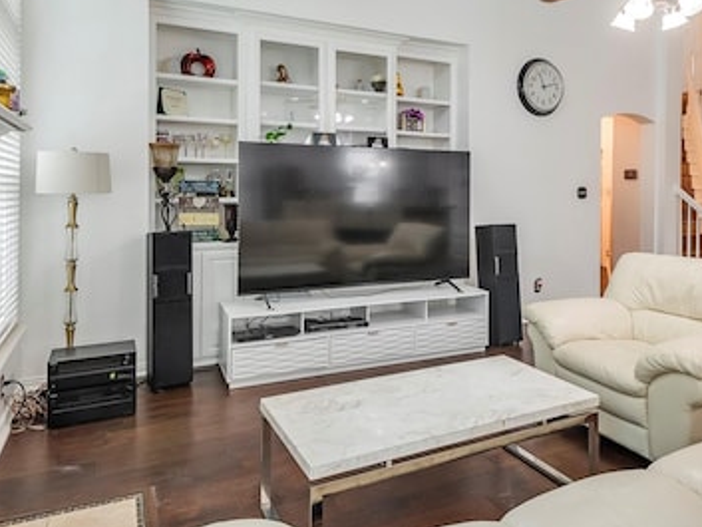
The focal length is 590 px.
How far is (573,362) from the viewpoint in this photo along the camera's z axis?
2.93 m

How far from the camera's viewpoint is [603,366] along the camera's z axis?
9.02ft

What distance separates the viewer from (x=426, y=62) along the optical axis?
16.7 feet

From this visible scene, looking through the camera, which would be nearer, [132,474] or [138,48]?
[132,474]

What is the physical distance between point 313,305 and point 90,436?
57.9 inches

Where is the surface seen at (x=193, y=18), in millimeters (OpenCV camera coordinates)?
(-1101, -1757, 4223)

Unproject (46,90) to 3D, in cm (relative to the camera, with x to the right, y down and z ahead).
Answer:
(-185, -108, 381)

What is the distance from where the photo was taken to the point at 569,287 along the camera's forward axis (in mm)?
5400

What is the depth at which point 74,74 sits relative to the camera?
384cm

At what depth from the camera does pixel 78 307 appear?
4.02m

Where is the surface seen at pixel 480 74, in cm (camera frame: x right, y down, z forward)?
(112, -163, 484)

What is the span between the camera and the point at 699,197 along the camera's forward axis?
7352mm

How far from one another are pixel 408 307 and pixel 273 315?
4.05 feet

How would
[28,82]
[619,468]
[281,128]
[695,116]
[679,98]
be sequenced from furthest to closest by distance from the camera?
[695,116]
[679,98]
[281,128]
[28,82]
[619,468]

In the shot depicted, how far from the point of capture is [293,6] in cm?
423

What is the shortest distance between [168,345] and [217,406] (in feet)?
1.77

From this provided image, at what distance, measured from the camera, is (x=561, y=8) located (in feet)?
16.6

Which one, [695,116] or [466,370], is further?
[695,116]

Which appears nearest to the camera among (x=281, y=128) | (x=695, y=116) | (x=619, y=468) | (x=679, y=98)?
(x=619, y=468)

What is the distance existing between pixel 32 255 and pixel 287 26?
2.30 metres

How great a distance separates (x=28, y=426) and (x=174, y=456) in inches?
37.4

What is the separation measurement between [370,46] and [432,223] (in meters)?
1.52

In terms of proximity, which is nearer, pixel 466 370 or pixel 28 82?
pixel 466 370
